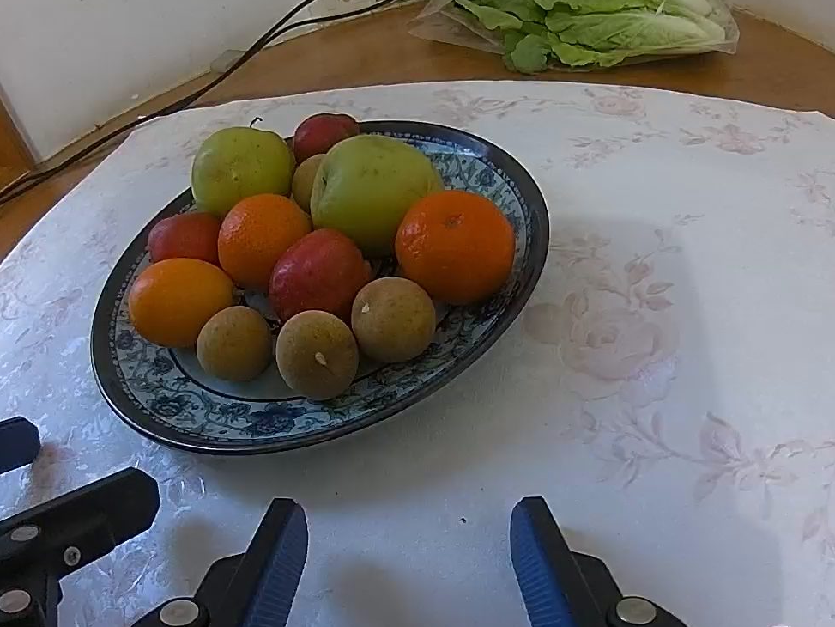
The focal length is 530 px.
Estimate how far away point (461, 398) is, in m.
0.15
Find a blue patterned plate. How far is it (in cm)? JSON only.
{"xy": [154, 389], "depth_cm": 16.4}
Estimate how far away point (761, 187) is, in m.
0.19
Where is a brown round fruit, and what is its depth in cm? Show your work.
Position in the image: (393, 319)
Endpoints: (380, 278), (407, 360)
Apparent size = √((407 − 380)² + (360 − 278)²) = 86 px
True size ≈ 2.4 cm
Depth = focal length × true size ÷ apparent size = 530 × 2.4 ÷ 86 = 14.8 cm
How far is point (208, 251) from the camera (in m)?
0.18
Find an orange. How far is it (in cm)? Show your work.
Position in the image: (455, 246)
Endpoints: (410, 209), (504, 284)
Apparent size = √((504 − 410)² + (284 − 209)²) = 120 px
True size ≈ 3.6 cm
Depth = focal length × true size ÷ apparent size = 530 × 3.6 ÷ 120 = 15.9 cm
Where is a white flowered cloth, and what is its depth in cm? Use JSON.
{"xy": [775, 381], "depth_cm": 13.5}
